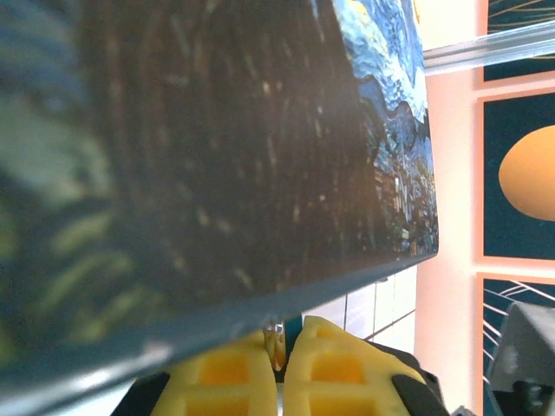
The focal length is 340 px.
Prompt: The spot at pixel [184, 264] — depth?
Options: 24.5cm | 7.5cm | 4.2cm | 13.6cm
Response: 4.2cm

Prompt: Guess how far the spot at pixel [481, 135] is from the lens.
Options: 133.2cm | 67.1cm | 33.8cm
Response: 67.1cm

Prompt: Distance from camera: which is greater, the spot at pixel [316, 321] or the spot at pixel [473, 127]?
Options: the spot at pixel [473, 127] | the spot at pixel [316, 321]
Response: the spot at pixel [473, 127]

